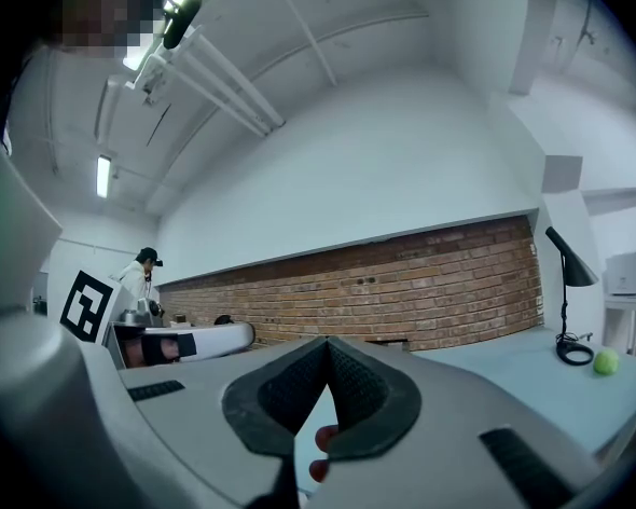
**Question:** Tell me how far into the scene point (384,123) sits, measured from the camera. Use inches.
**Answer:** 34.9

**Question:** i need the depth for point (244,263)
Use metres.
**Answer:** 1.252

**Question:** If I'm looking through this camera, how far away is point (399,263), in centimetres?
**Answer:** 85.9

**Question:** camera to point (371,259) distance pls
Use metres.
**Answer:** 0.939

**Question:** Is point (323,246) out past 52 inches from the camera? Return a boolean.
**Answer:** false

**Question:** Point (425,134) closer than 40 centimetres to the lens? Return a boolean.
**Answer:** false

